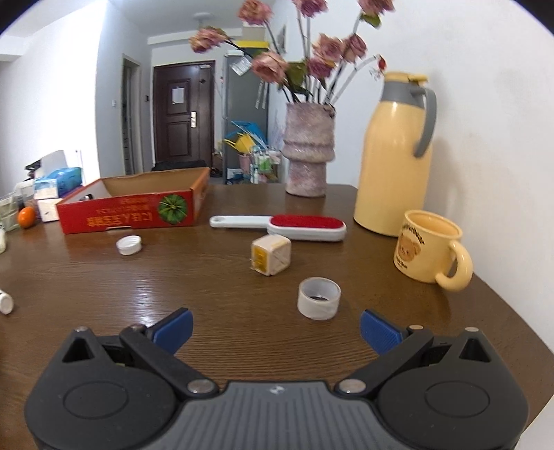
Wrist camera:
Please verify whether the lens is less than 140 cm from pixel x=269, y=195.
yes
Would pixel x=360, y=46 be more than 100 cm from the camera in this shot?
no
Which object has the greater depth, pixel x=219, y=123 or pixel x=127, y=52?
pixel x=219, y=123
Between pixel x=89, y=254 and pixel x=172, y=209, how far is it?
17.6 cm
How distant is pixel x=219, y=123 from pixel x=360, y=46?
444.2 cm
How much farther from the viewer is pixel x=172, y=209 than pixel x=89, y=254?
8.3 cm
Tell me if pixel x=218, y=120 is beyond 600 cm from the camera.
no
